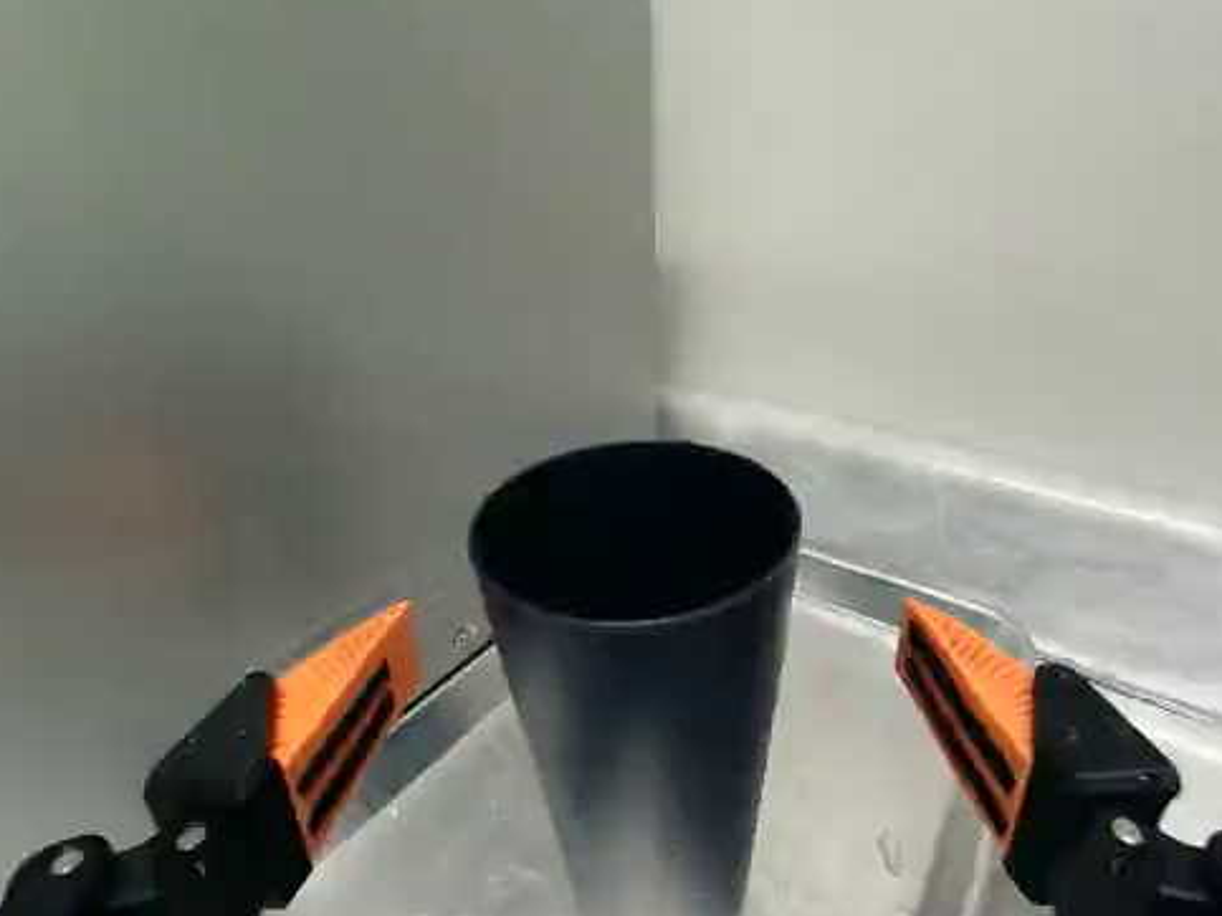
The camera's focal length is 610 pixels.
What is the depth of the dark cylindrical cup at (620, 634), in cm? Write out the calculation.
Real size ≈ 16.9 cm
Endpoints: (582, 915), (647, 444)
Size in pixels = √((647 − 582)² + (915 − 444)²) = 475 px
Distance = focal length × real size ÷ size in pixels = 610 × 16.9 ÷ 475 = 21.7 cm
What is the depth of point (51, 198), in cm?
13.9
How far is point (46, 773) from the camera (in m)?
0.168
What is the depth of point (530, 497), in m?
0.186
